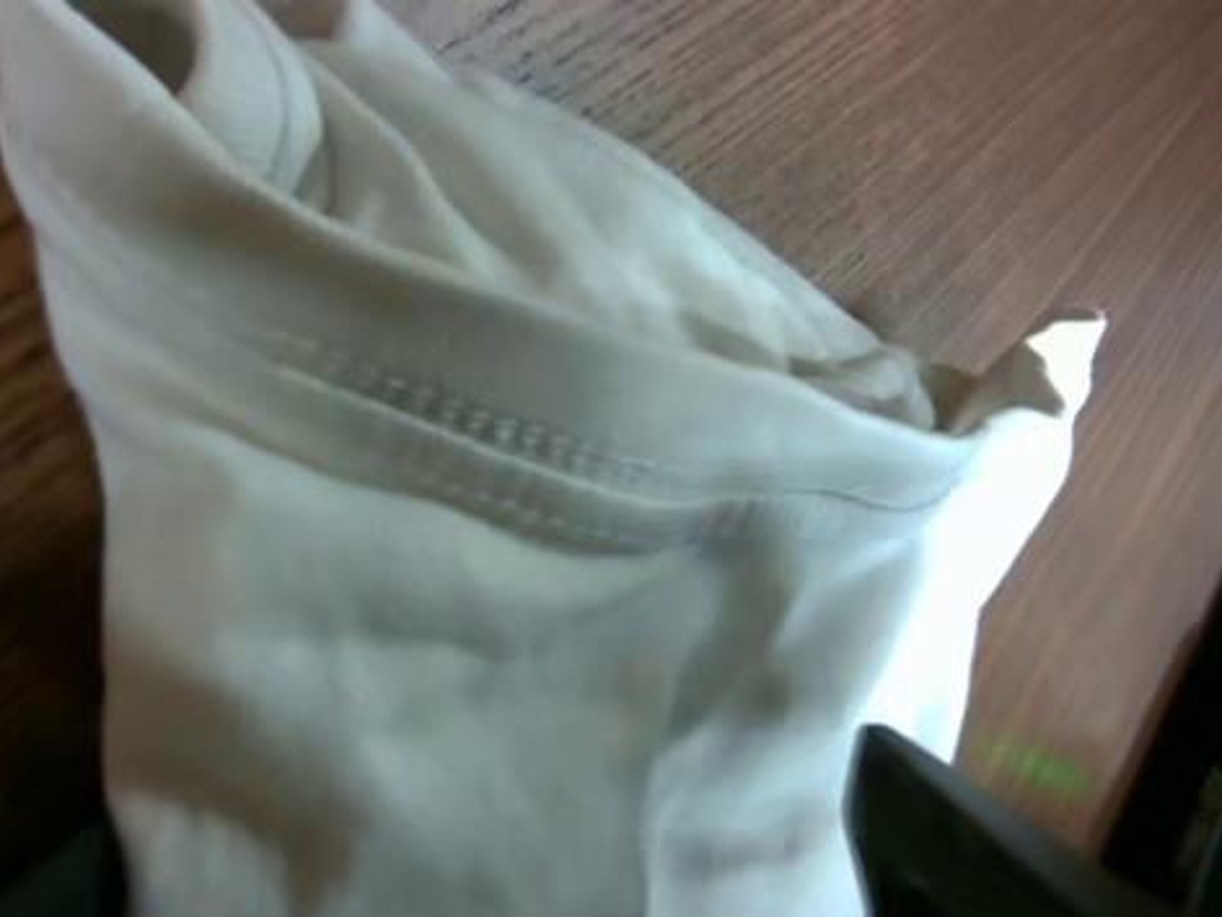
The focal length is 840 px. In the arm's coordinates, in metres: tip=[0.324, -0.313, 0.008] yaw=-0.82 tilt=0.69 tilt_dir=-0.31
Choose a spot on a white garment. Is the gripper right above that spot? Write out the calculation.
White garment: pixel (568, 529)
Spot straight below the gripper: (523, 761)
Gap right in the image ≈ 0.008 m
Gap up in the image ≈ 0.026 m
Image right, in the arm's axes = (cos(yaw), sin(yaw)) = (cos(-0.82), sin(-0.82)) = (0.682, -0.731)
Image up, in the arm's axes = (-sin(yaw), cos(yaw)) = (0.731, 0.682)
Move = gap right · image right + gap up · image up = 0.008 · (0.682, -0.731) + 0.026 · (0.731, 0.682) = (0.024, 0.012) m
Target = tip + move = (0.324, -0.313) + (0.024, 0.012) = (0.348, -0.301) m
Distance to move = √(0.024² + 0.012²) = 0.027 m
Lined up (within 0.02 m)? 0.027 ≥ 0.02, so no
